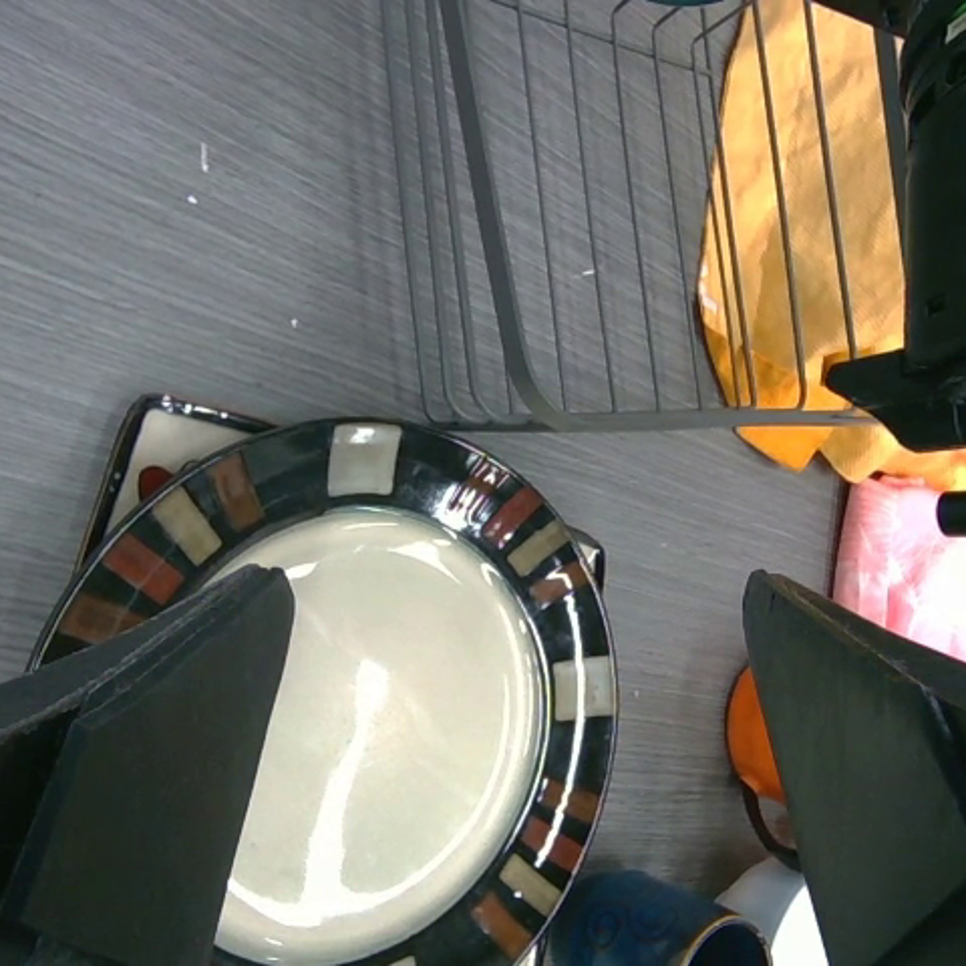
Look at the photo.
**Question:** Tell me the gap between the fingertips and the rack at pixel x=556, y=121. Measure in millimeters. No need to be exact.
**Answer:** 319 mm

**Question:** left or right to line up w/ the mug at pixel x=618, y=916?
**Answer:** right

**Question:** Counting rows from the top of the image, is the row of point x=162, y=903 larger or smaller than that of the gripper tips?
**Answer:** larger

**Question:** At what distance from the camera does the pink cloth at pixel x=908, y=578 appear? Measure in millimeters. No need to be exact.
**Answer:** 494 mm

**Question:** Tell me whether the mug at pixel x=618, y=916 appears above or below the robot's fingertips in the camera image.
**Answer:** below

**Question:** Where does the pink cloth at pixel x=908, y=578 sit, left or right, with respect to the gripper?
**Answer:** right

